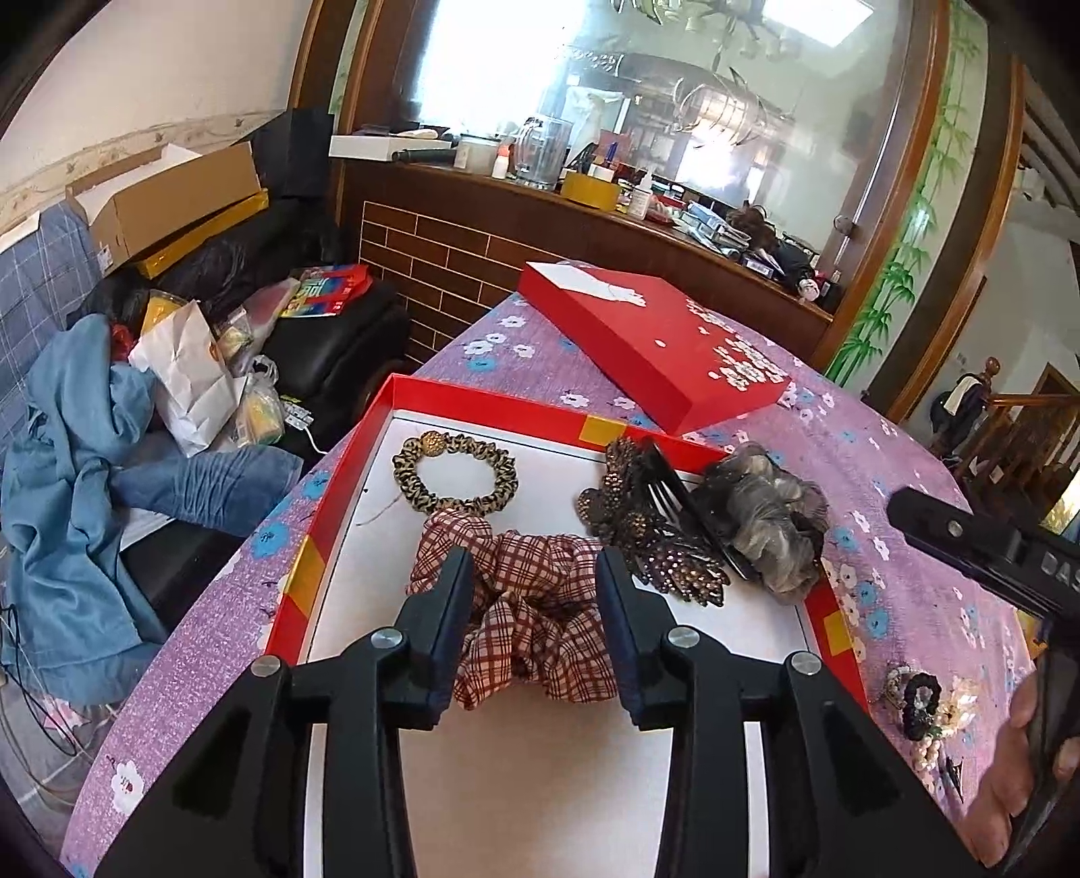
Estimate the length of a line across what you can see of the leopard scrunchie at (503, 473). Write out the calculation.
Real span ≈ 6.2 cm
Edge pixels: (393, 470), (516, 478)
Span in the image = sqrt((516 - 393)^2 + (478 - 470)^2) = 123 px
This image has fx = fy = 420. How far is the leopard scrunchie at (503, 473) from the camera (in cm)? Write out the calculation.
Depth = focal length * real span / span in the image = 420 * 6.2 / 123 = 21.2 cm
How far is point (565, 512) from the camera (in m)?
0.211
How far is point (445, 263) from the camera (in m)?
0.831
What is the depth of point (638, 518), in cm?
17.4
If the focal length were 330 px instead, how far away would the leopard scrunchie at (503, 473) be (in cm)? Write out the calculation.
Depth = focal length * real span / span in the image = 330 * 6.2 / 123 = 16.6 cm
